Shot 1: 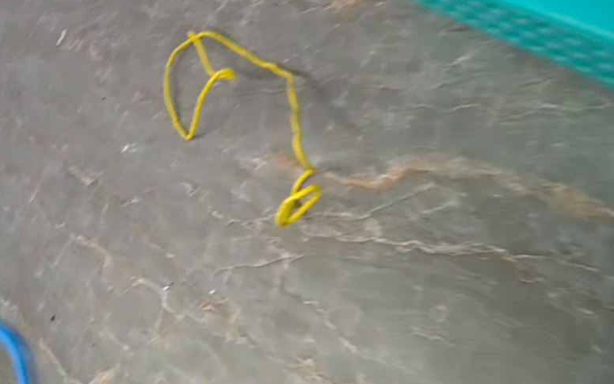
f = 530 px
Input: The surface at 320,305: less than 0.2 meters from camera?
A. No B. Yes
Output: A
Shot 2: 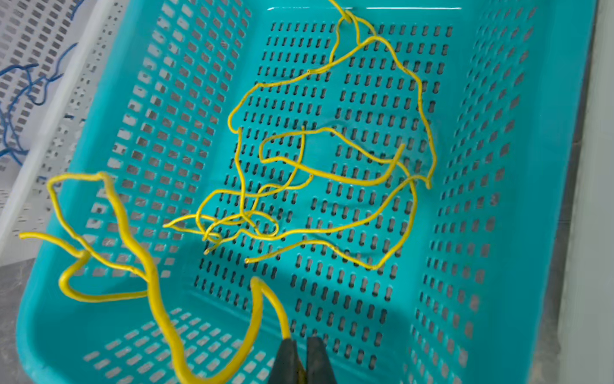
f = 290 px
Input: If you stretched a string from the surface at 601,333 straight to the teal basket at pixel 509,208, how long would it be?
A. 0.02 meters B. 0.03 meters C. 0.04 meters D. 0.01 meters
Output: C
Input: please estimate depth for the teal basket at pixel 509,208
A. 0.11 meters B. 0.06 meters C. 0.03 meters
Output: A
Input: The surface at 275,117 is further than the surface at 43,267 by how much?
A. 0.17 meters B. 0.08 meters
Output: B
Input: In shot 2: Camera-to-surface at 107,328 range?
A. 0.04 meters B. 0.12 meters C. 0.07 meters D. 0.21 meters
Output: D
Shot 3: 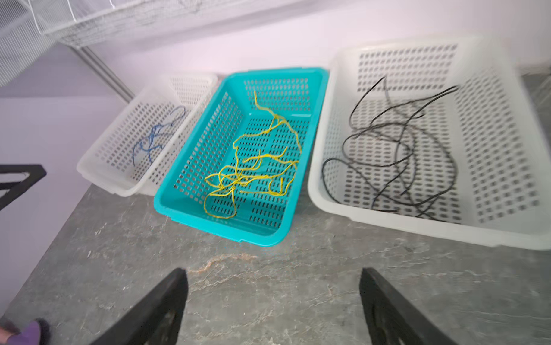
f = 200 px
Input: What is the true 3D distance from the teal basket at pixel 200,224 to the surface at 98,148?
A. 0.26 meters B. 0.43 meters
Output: B
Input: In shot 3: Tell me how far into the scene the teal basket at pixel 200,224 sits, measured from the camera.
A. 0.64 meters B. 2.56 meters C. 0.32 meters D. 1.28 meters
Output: C
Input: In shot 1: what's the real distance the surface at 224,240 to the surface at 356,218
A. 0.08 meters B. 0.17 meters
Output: A
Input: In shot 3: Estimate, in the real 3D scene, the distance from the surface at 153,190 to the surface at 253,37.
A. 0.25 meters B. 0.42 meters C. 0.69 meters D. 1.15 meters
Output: B
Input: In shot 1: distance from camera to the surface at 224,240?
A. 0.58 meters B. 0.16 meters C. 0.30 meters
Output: C
